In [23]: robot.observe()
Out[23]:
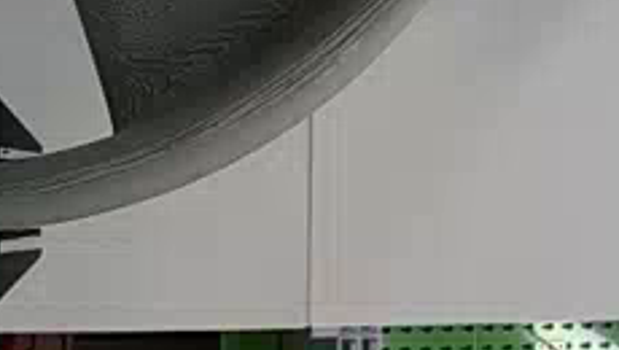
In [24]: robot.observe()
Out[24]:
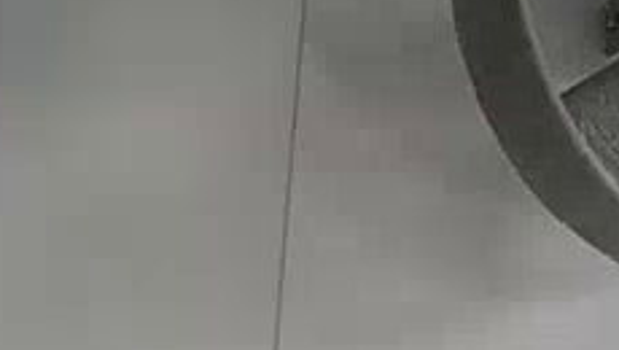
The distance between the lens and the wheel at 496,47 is 221 mm.
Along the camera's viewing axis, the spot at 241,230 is 329 mm out.
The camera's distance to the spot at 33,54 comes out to 326 mm.
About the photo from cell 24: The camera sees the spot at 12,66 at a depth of 324 mm.
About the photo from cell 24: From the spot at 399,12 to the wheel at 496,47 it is 135 mm.
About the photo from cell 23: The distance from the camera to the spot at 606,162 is 439 mm.
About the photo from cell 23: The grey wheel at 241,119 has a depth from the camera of 115 mm.
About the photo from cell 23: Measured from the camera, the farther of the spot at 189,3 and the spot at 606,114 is the spot at 606,114.
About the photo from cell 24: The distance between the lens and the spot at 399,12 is 346 mm.
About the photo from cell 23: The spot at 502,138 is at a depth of 427 mm.
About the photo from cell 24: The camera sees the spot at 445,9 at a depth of 349 mm.
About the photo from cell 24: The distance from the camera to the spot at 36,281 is 317 mm.
